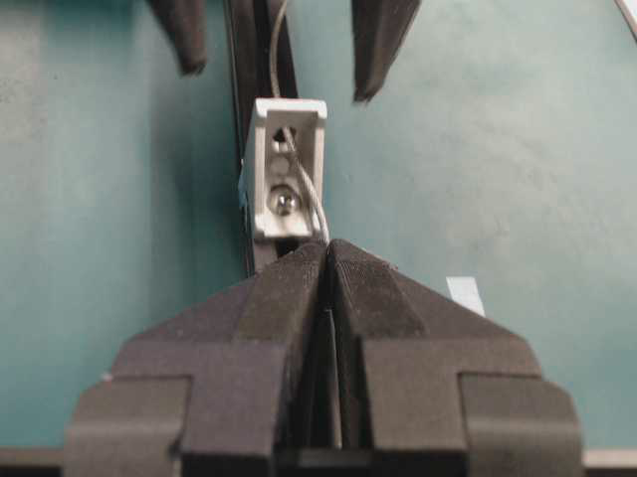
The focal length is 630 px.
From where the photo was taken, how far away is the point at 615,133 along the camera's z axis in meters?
0.278

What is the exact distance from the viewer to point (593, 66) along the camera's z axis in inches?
11.86

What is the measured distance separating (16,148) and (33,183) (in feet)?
0.053

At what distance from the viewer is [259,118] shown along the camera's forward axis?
6.44 inches

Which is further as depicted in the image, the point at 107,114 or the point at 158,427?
the point at 107,114

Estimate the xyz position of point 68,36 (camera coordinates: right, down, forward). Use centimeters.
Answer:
(-9.5, -7.8, 24.9)

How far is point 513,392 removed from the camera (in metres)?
0.079

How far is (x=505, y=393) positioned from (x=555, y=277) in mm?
165

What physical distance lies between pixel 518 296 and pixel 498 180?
0.169 ft

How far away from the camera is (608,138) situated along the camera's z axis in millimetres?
276

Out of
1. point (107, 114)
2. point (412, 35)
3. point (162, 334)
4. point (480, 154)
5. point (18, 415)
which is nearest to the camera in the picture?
point (162, 334)

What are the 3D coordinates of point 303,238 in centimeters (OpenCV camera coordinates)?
(-0.1, 0.1, 17.5)

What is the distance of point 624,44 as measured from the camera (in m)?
0.316

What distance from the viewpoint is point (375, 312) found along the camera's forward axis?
10.8 cm

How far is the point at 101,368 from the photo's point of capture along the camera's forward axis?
18.3cm

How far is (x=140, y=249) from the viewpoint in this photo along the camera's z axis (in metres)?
0.206

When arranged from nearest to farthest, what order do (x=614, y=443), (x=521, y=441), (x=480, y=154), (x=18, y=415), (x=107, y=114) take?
(x=521, y=441) → (x=18, y=415) → (x=614, y=443) → (x=107, y=114) → (x=480, y=154)

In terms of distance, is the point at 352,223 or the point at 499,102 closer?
the point at 352,223

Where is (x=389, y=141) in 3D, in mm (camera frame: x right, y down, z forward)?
(33, -37, 252)

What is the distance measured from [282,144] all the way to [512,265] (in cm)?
10.4

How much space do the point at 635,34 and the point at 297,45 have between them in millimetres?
180

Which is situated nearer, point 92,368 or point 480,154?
point 92,368

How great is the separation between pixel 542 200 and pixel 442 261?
5.6cm
